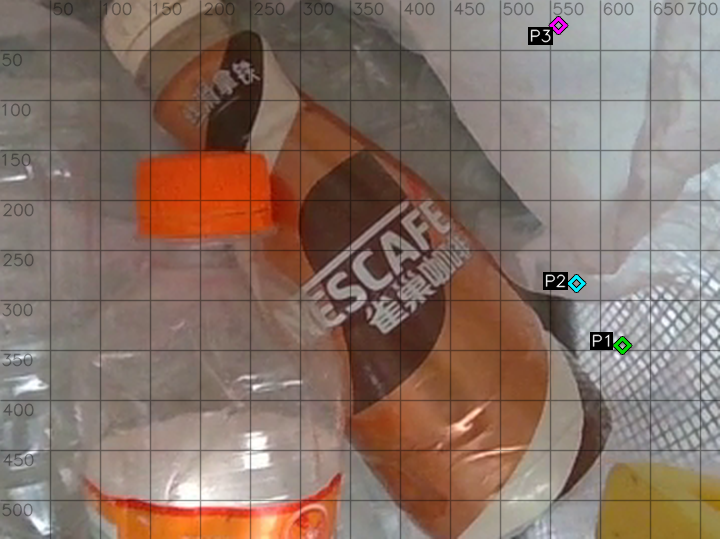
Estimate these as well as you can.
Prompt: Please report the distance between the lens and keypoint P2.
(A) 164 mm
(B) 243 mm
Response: (B)

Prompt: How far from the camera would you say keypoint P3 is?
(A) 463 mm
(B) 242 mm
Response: (B)

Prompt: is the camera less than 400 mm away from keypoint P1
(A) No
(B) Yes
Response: (B)

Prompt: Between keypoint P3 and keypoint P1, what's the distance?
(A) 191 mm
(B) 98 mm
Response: (B)

